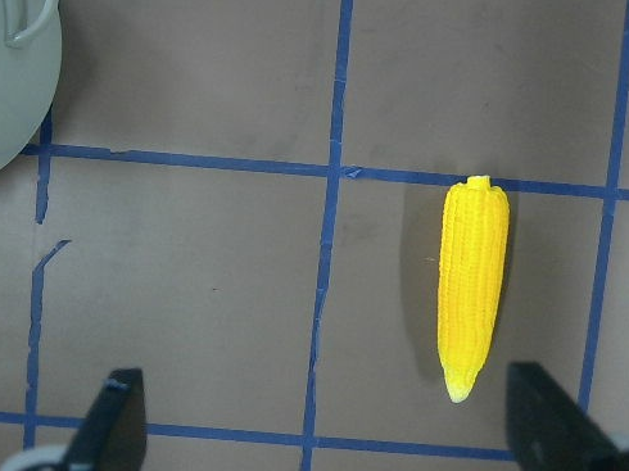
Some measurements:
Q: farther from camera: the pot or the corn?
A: The corn
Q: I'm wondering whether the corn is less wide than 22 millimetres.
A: No
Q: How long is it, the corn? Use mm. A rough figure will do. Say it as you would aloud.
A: One hundred eighty-three millimetres
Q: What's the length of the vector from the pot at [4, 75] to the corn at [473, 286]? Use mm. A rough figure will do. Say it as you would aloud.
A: Three hundred sixty-six millimetres
